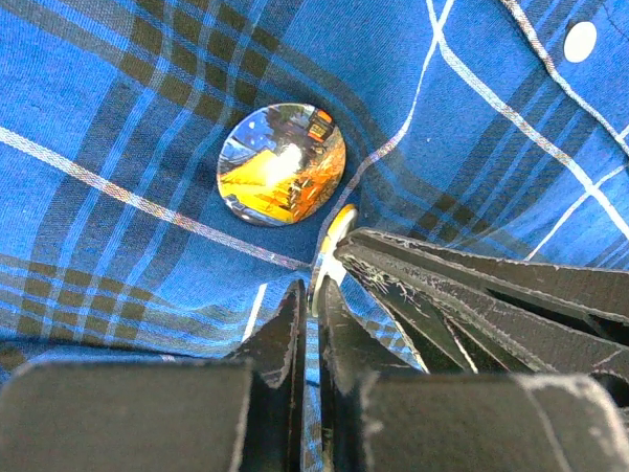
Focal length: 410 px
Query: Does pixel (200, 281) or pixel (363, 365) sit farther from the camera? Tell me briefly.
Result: That would be pixel (200, 281).
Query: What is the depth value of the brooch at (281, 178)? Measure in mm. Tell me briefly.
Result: Approximately 131 mm.
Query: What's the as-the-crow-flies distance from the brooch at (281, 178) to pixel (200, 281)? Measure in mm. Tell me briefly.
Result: ~44 mm
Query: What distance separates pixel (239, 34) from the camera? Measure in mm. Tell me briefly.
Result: Estimated at 109 mm.
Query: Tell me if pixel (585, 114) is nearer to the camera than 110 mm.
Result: No
